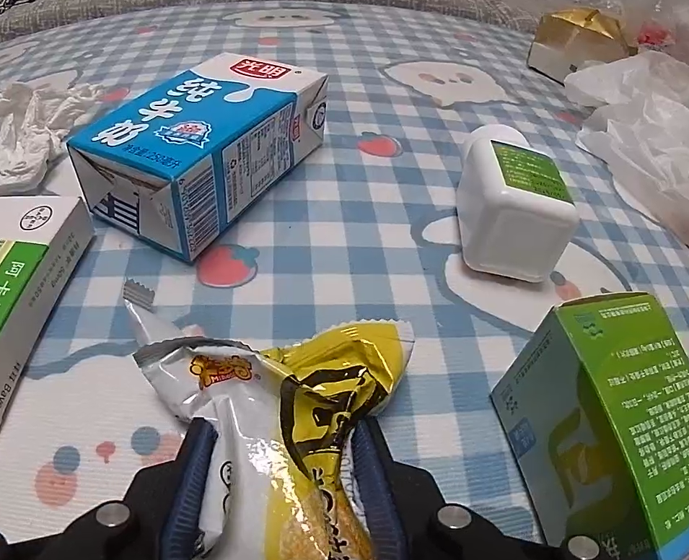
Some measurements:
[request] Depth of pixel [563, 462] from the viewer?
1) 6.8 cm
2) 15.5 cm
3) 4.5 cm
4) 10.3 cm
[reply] 4
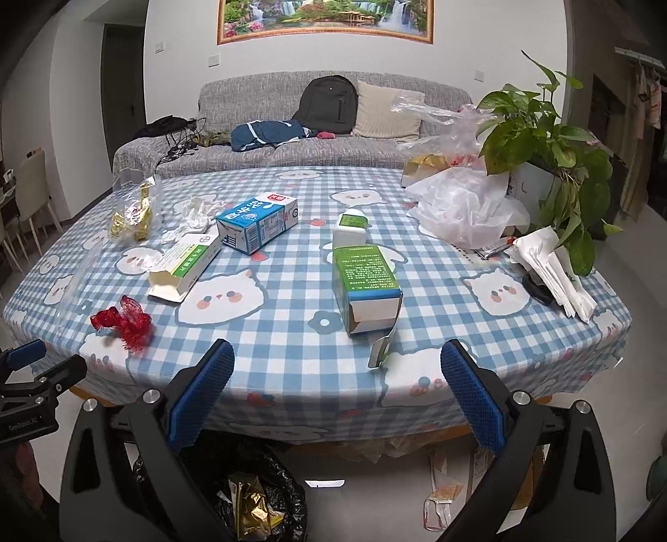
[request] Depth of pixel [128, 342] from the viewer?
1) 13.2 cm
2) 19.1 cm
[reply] 2
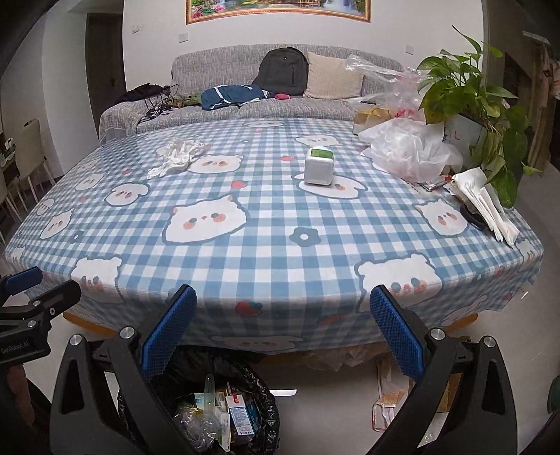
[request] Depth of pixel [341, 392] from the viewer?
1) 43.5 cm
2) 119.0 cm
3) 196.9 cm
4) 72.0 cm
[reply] 1
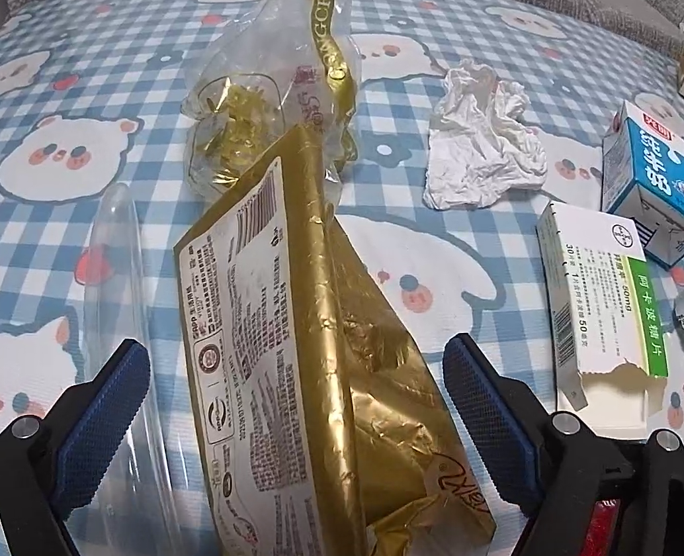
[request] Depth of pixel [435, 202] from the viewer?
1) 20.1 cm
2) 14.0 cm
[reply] 1
